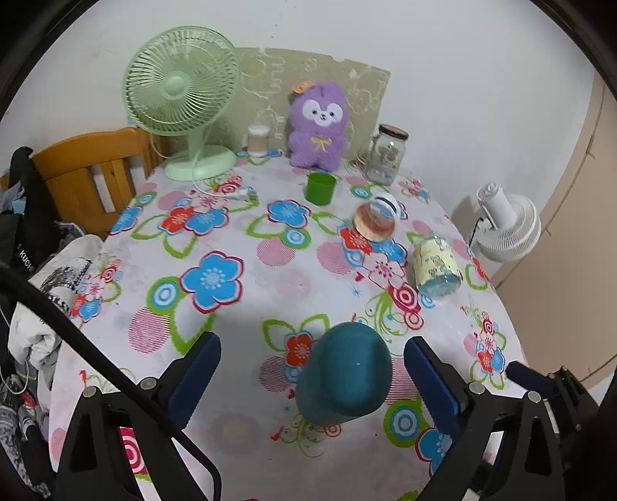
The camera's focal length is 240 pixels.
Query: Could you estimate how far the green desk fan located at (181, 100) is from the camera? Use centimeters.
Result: about 27.6 cm
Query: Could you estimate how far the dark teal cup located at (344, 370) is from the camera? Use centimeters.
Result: about 13.0 cm
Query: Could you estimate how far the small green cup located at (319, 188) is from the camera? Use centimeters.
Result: about 40.2 cm
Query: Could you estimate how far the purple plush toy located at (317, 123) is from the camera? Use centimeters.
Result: about 45.7 cm
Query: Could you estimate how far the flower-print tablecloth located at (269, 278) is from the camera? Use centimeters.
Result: about 30.2 cm
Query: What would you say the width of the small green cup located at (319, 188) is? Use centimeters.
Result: about 5.1 cm
